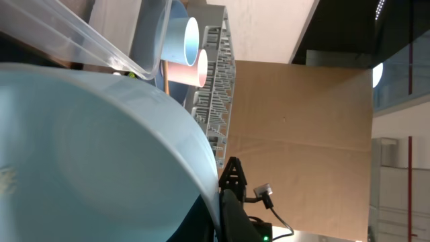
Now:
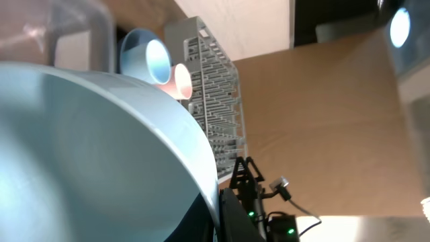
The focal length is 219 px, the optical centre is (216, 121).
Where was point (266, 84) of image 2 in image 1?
[258, 91]
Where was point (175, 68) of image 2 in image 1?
[200, 52]
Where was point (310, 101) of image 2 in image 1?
[295, 118]
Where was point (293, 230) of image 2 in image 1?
[268, 237]
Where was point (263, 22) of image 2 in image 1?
[276, 32]
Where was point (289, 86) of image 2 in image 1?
[279, 99]
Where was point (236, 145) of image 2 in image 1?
[217, 143]
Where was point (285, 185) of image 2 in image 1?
[269, 193]
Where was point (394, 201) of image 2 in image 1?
[343, 225]
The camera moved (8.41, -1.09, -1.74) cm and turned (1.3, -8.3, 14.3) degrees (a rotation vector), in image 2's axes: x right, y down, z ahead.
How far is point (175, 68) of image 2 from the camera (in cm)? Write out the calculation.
In image 1: (200, 52)
Lens distortion: small
Without the rotation = (200, 52) rotated by (-1.3, 8.3, -14.3) degrees = (216, 60)
Shift in x = 216 - 175 = 41 px
Pixels from centre = 216 - 216 = 0 px
Depth = (focal length * move right - pixels from centre * move ahead) / shift = (219 * 8.41 - 0 * (-1.74)) / 41 = (1841.79 - 0) / 41 = 1841.79 / 41 = 44.9 cm
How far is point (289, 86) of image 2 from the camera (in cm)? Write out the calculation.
In image 1: (279, 99)
Lens distortion: small
Without the rotation = (279, 99) rotated by (-1.3, 8.3, -14.3) degrees = (307, 83)
Shift in x = 307 - 289 = 18 px
Pixels from centre = 307 - 216 = 91 px
Depth = (focal length * move right - pixels from centre * move ahead) / shift = (219 * 8.41 - 91 * (-1.74)) / 18 = (1841.79 - (-158.34)) / 18 = 2000.13 / 18 = 111.1 cm
